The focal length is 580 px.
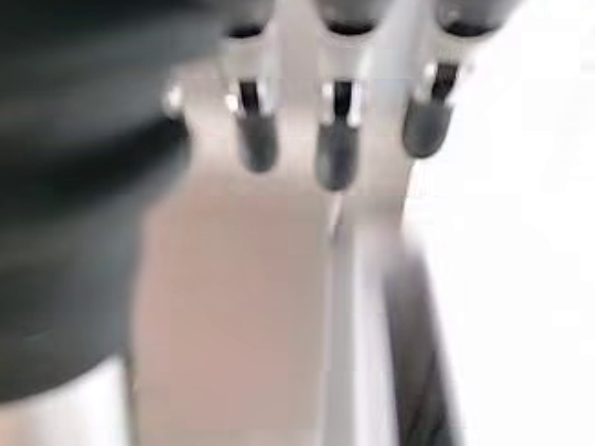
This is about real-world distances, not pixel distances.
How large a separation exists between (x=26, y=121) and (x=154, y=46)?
0.014 meters

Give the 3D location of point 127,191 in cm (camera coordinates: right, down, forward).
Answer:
(-1.9, -0.3, 6.4)

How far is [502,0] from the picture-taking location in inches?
3.69

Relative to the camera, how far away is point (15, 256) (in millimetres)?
61

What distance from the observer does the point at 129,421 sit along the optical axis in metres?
0.088

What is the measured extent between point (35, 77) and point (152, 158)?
0.57 inches

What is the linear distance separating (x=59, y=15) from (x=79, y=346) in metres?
0.041

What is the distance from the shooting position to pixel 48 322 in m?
0.069

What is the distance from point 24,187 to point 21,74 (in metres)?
0.012

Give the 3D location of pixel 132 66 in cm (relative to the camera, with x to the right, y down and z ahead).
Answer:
(-1.6, -1.5, 5.8)

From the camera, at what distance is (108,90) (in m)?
0.058

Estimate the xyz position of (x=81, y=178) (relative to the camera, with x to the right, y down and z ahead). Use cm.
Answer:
(-2.3, -0.5, 6.1)

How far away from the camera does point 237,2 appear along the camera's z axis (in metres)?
0.078

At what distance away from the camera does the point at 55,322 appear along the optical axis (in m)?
0.069

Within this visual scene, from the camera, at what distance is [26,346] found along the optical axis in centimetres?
7.0

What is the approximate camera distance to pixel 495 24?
11.2cm
